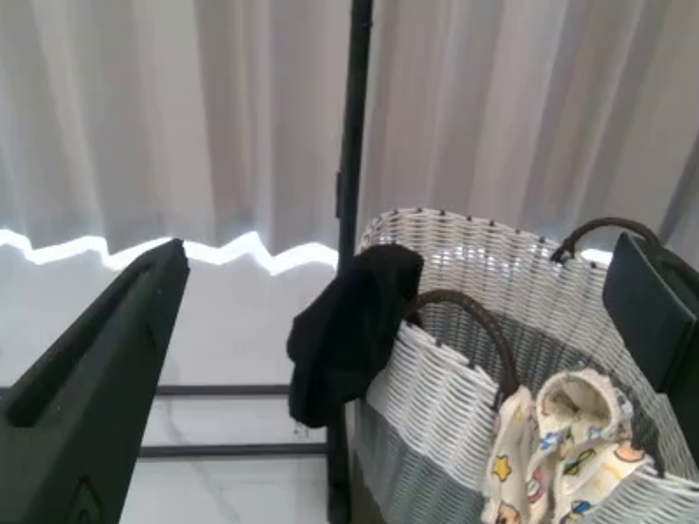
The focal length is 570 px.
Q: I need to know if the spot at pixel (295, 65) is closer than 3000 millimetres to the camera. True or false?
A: True
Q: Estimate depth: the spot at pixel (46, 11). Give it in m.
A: 1.077 metres
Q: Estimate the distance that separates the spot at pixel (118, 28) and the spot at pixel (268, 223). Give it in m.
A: 0.493 metres
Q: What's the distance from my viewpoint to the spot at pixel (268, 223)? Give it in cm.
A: 129.1 centimetres
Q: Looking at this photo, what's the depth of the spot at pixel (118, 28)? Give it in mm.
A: 1104 millimetres
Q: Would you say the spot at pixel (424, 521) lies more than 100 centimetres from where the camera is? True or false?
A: False
